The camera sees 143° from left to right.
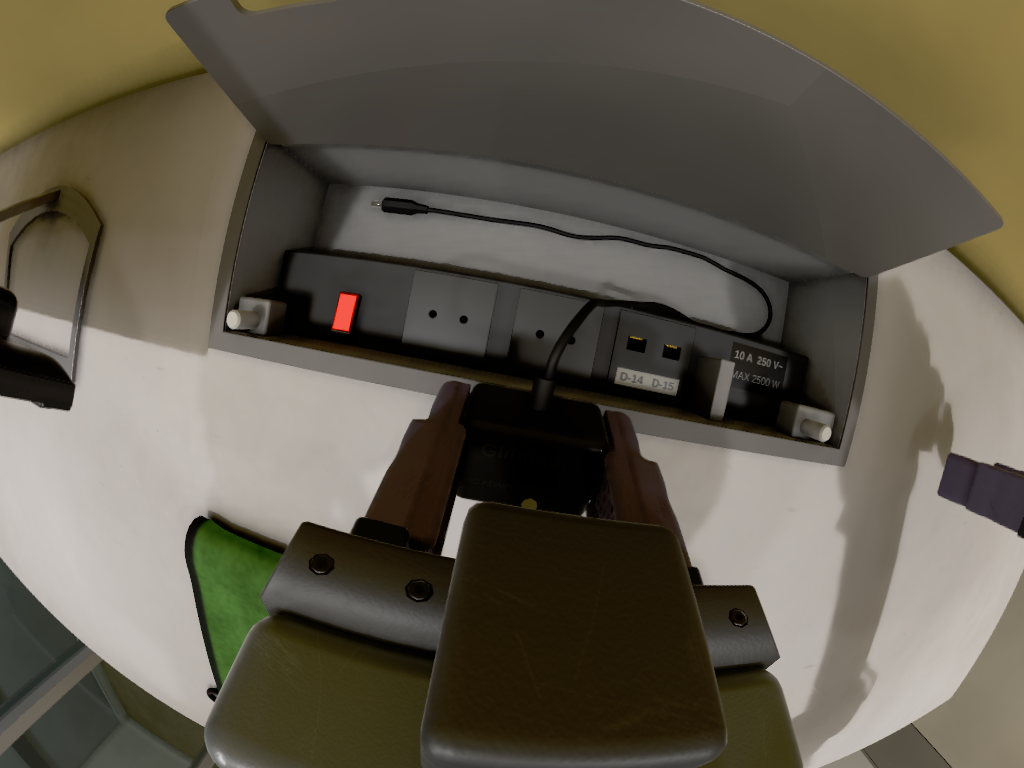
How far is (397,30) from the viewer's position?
102mm

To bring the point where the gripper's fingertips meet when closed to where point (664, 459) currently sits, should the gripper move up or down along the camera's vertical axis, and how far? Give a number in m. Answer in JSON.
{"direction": "down", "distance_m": 0.023}

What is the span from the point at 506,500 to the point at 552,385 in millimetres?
44

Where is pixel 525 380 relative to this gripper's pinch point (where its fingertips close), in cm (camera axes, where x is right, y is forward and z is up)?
(0.0, 8.1, 1.9)

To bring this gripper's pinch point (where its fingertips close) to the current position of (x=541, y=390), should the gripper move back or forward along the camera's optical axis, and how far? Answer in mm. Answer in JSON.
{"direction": "back", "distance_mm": 20}

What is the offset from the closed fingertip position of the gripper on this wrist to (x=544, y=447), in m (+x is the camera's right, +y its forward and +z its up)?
(0.003, -0.026, -0.004)

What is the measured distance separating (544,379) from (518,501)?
0.045 metres

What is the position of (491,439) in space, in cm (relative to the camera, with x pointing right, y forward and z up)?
(-0.7, 13.1, -1.8)

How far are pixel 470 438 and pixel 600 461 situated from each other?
43mm

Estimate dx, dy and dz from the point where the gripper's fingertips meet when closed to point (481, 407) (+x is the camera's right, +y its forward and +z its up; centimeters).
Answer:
(-1.8, -2.1, 0.9)

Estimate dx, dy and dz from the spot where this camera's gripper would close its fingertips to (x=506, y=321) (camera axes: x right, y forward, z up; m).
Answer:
(-0.011, 0.086, 0.054)

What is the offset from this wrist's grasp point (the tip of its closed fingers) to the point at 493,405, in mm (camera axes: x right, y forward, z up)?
(-14, -18, 9)

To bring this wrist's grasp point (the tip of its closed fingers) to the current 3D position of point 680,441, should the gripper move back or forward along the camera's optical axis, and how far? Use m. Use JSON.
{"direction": "forward", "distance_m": 0.043}

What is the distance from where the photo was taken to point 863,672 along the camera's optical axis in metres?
0.233

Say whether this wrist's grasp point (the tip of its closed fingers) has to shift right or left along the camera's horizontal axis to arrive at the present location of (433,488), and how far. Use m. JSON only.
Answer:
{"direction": "left", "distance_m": 0.027}

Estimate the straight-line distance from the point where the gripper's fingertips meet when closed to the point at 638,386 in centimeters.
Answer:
11.4

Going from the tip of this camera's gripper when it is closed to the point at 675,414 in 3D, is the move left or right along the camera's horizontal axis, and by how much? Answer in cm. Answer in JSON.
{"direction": "right", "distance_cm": 8.2}

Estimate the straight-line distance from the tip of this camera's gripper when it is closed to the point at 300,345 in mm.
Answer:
131

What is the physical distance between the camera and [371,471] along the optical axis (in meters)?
0.202

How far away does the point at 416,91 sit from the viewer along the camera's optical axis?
0.137m
